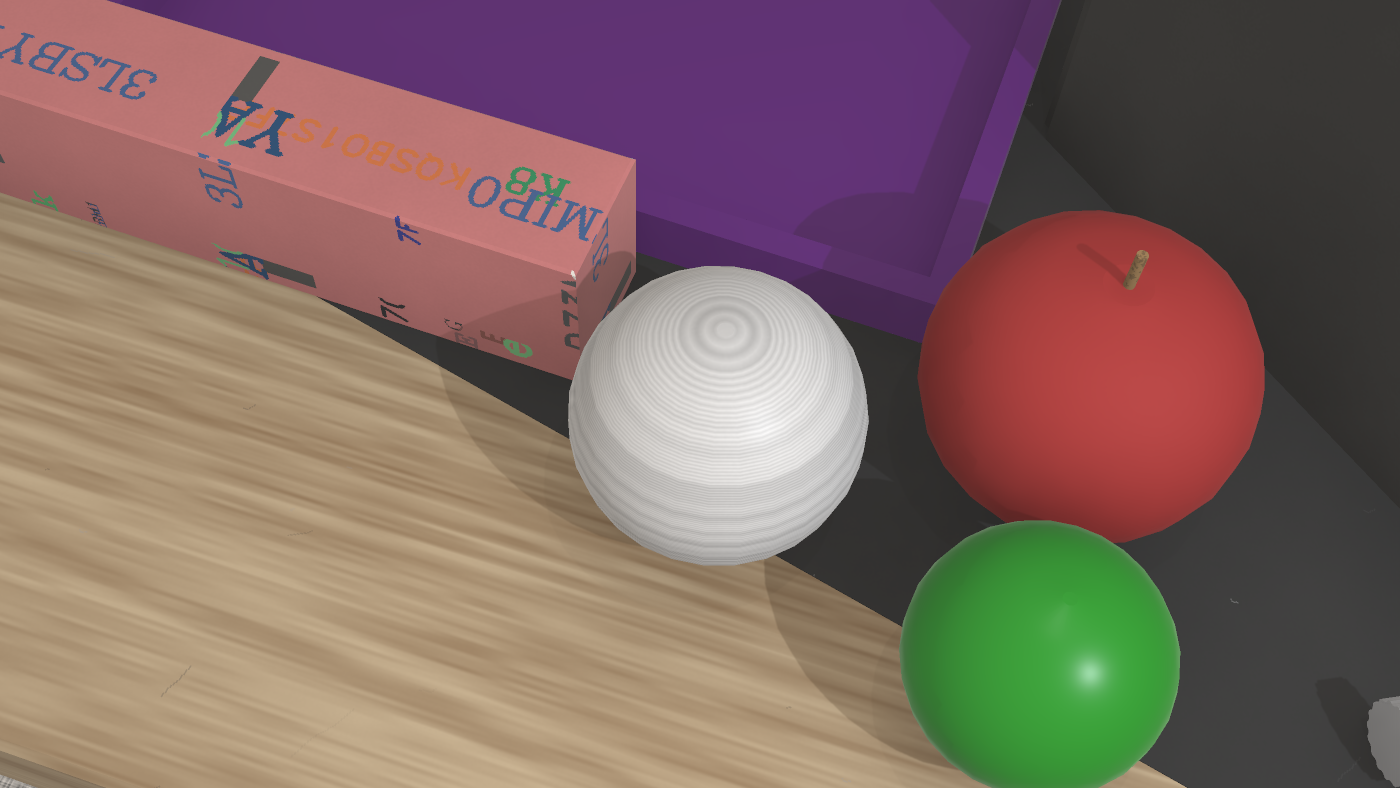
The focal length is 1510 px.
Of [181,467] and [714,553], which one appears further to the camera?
[181,467]

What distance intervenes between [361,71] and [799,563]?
0.194m

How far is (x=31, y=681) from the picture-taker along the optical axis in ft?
1.093

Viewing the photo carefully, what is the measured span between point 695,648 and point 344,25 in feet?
0.714

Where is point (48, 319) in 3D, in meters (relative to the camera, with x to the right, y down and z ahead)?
(-0.166, -0.019, 0.385)

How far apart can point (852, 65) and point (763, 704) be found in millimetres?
197

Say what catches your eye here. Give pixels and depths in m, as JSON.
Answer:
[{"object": "ball", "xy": [1039, 657], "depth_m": 0.287}]

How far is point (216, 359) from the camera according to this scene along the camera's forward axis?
1.249 feet

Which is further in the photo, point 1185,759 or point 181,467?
point 181,467

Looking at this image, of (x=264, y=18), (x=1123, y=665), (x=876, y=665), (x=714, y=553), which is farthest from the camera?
(x=264, y=18)

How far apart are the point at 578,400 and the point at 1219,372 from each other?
13.4cm

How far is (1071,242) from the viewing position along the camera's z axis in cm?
32.4

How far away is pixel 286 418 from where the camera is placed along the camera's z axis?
1.221ft

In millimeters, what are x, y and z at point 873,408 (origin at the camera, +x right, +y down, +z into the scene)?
(44, 4, 379)

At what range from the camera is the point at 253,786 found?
0.322 metres

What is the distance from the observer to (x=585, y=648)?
342mm

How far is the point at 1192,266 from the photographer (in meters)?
0.322

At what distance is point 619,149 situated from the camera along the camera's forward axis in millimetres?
419
